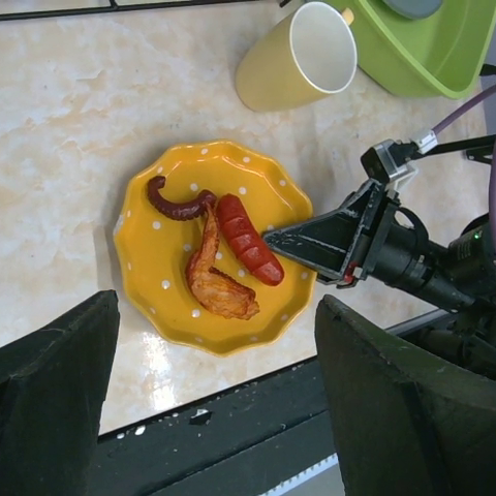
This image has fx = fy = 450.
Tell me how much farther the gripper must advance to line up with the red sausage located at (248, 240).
around 18.1 centimetres

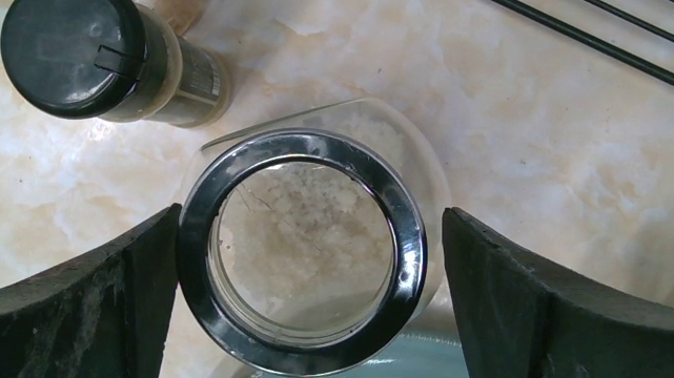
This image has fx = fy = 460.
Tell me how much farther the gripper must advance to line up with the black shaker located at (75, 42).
around 2.1 centimetres

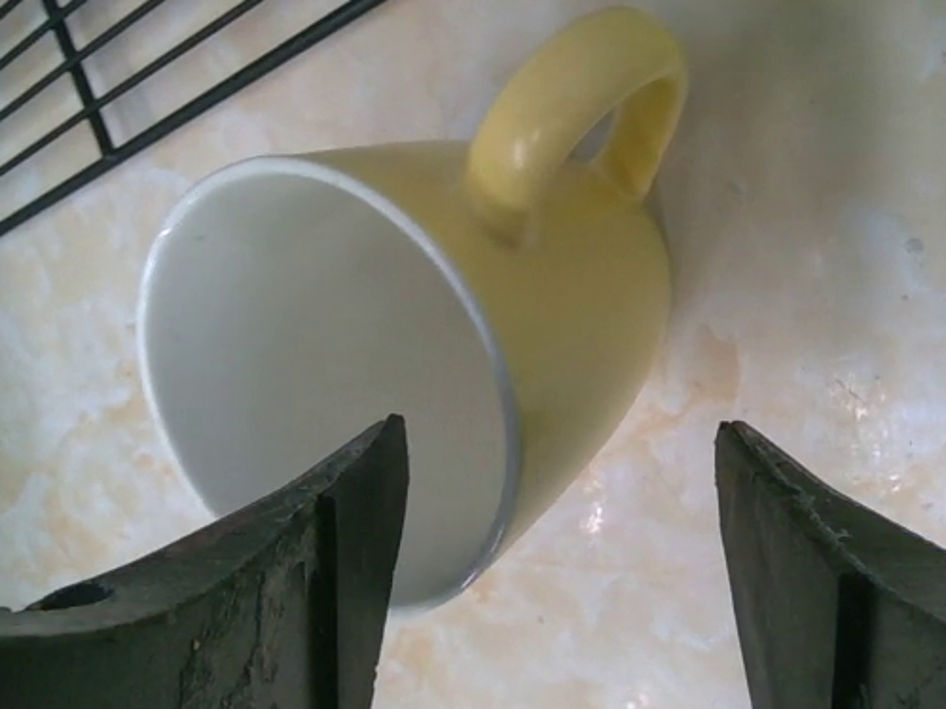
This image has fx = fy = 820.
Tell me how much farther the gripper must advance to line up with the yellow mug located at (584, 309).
around 1.5 centimetres

